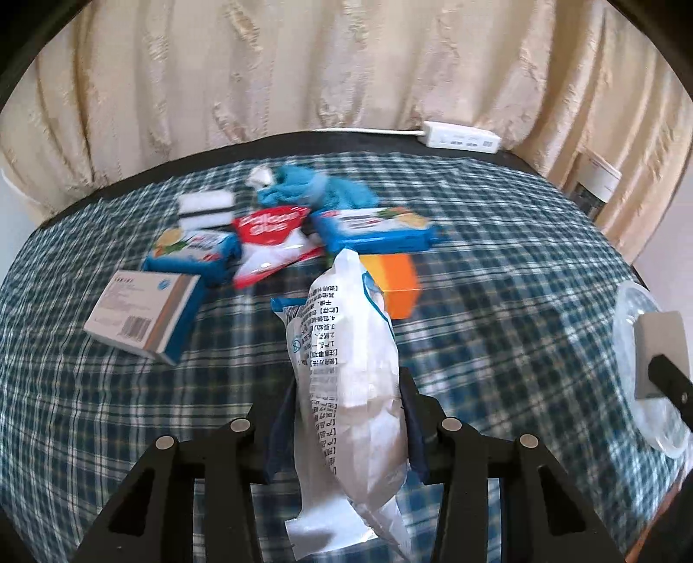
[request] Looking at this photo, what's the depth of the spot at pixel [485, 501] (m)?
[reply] Looks like 0.044 meters.
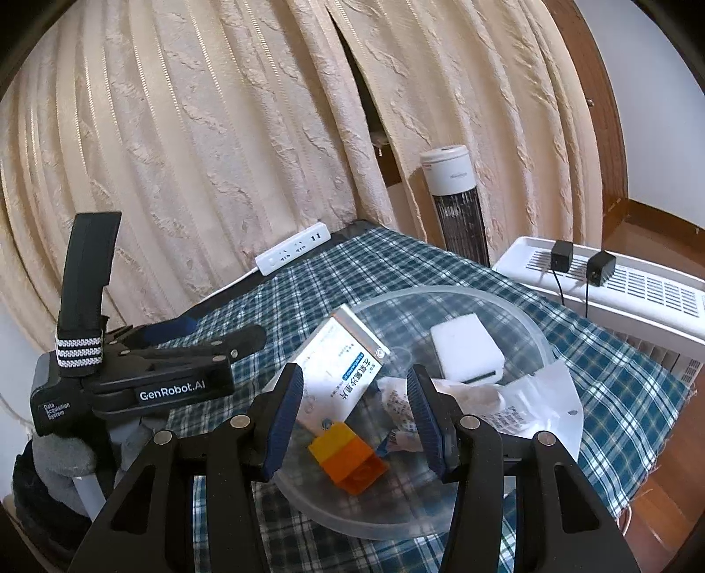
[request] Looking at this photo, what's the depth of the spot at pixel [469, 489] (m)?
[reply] Looks like 0.049 meters.
